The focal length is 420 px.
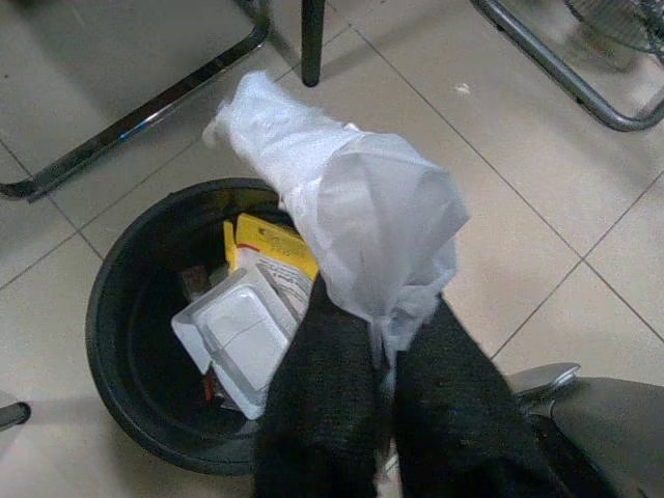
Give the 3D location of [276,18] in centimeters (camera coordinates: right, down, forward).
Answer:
(-10.5, -39.6, 71.8)

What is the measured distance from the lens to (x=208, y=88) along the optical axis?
2.225 feet

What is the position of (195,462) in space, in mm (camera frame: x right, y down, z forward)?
(-116, 175, 341)

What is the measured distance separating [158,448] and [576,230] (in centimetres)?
70.1

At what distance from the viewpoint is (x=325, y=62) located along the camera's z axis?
2.342 ft

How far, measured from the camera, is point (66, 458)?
0.547 meters

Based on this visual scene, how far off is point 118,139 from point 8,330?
0.310 metres

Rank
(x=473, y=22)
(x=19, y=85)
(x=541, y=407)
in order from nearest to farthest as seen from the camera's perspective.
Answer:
(x=541, y=407) → (x=19, y=85) → (x=473, y=22)

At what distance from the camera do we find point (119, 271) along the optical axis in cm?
37.0

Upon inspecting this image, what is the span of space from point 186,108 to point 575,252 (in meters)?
0.687

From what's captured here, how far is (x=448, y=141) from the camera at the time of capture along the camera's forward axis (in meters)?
0.720

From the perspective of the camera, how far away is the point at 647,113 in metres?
0.771

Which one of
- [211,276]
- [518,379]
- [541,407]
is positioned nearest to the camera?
[541,407]

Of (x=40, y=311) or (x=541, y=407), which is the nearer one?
(x=541, y=407)

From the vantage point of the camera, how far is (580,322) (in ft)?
2.268

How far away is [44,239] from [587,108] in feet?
3.040

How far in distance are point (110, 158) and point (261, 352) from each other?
41.2cm

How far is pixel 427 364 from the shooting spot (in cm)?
6.1

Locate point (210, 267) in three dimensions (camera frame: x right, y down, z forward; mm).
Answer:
(-159, 23, 524)

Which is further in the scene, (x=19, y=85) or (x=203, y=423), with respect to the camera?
(x=19, y=85)

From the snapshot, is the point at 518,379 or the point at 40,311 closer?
the point at 518,379

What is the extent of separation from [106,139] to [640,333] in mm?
913

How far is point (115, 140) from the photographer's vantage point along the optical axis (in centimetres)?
63.4
